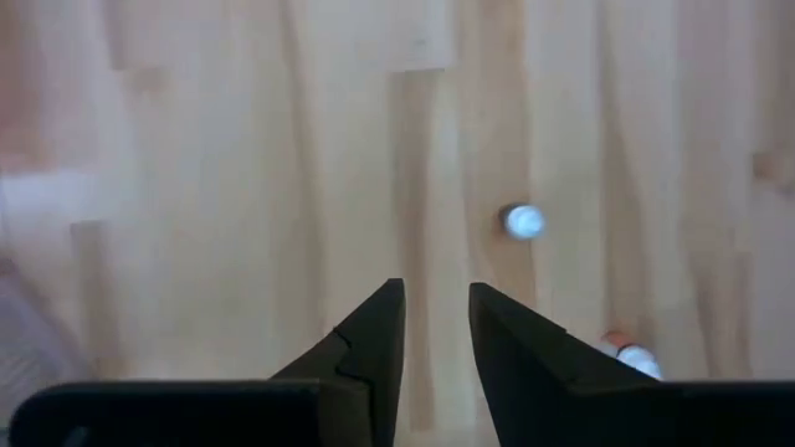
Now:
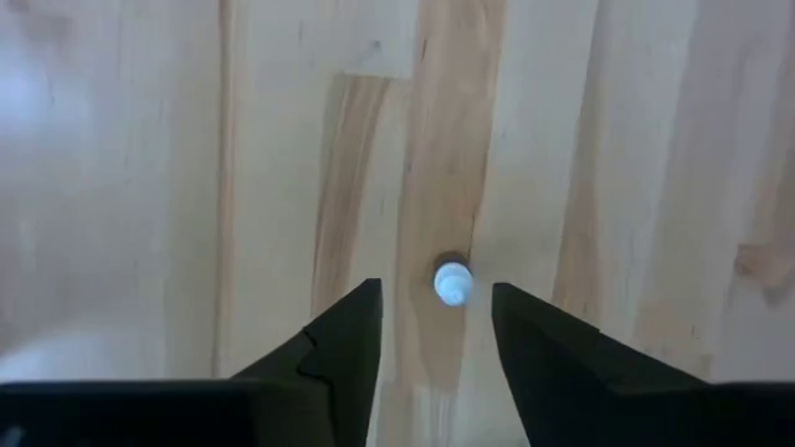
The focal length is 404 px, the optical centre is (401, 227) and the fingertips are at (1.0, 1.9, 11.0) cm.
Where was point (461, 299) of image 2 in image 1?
[535, 230]
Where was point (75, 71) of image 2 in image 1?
[172, 116]
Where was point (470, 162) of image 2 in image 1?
[514, 126]
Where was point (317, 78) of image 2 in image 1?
[376, 79]
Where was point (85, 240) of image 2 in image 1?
[194, 253]
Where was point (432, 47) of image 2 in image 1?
[467, 38]
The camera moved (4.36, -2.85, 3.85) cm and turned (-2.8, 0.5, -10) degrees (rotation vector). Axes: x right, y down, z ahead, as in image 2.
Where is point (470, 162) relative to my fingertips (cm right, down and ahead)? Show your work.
In image 1: (514, 126)
Lens distortion: small
Corrected for the turn = (514, 126) rotated by (2.8, -0.5, 10) degrees = (529, 126)
Parallax in x = 529 - 470 = 59 px
Pixels from centre = 529 - 401 = 128 px
Depth = (focal length * move right - pixels from centre * move ahead) / parallax = (404 * 4.36 - 128 * 3.85) / 59 = (1761.44 - 492.8) / 59 = 1268.64 / 59 = 21.5 cm
Right of the camera = (x - centre x) * depth / focal length = (470 - 401) * 21.5 / 404 = 3.7 cm
Down from the camera = (y - centre y) * depth / focal length = (162 - 227) * 21.5 / 404 = -3.5 cm
From the fingertips = (right, down, depth) - fingertips = (3.7, -3.5, 21.5) - (1.0, 1.9, 11.0) = (2.7, -5.4, 10.5) cm
Would the fingertips close on that exact spot? no
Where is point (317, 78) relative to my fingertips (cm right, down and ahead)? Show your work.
In image 1: (376, 79)
Lens distortion: small
Corrected for the turn = (376, 79) rotated by (2.8, -0.5, 10) degrees = (400, 54)
Parallax in x = 400 - 317 = 83 px
Pixels from centre = 400 - 401 = -1 px
Depth = (focal length * move right - pixels from centre * move ahead) / parallax = (404 * 4.36 - (-1) * 3.85) / 83 = (1761.44 - (-3.85)) / 83 = 1765.29 / 83 = 21.3 cm
Right of the camera = (x - centre x) * depth / focal length = (317 - 401) * 21.3 / 404 = -4.4 cm
Down from the camera = (y - centre y) * depth / focal length = (78 - 227) * 21.3 / 404 = -7.9 cm
From the fingertips = (right, down, depth) - fingertips = (-4.4, -7.9, 21.3) - (1.0, 1.9, 11.0) = (-5.4, -9.8, 10.3) cm
Would the fingertips close on that exact spot? no
